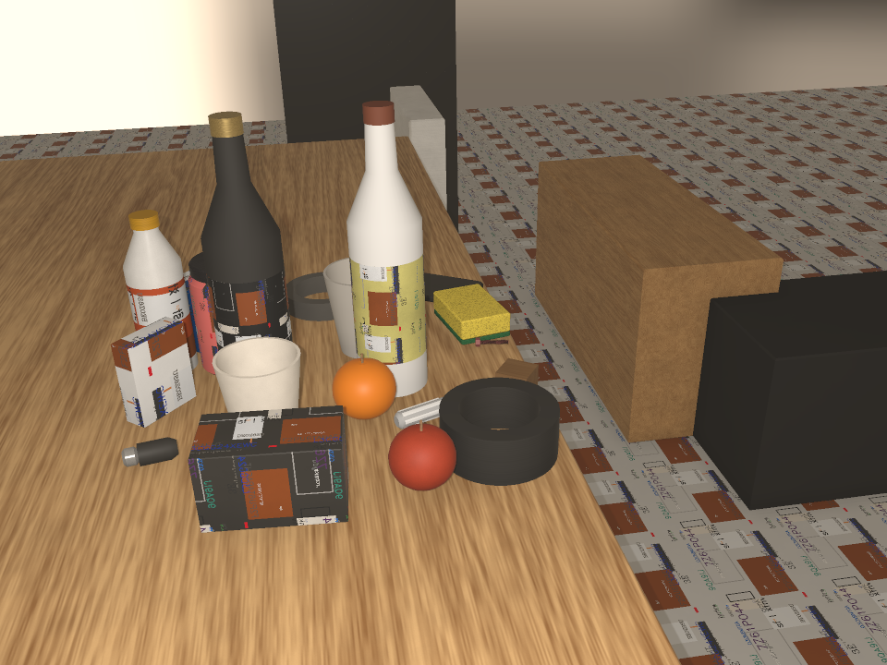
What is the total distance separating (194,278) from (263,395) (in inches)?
7.94

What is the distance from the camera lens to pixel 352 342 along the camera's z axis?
991 mm

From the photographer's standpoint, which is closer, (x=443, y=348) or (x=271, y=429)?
(x=271, y=429)

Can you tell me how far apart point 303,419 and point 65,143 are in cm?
468.5

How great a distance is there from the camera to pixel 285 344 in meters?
0.84

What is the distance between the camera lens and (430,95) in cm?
279.2

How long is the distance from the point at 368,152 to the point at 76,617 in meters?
0.47

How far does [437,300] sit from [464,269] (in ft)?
0.54

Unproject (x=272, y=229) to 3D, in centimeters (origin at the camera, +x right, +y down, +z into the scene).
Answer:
(-16.4, -9.9, 83.2)

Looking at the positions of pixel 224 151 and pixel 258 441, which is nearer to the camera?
pixel 258 441

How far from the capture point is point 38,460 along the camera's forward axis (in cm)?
83.3

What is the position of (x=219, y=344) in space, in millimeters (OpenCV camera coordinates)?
(-225, 13, 874)

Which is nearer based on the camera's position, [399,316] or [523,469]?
[523,469]

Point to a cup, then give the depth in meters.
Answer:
(259,363), 0.857 meters

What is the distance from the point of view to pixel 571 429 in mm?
2165

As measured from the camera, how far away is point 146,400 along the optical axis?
87.4 centimetres

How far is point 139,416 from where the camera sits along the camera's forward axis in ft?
2.87

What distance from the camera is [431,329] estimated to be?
42.01 inches
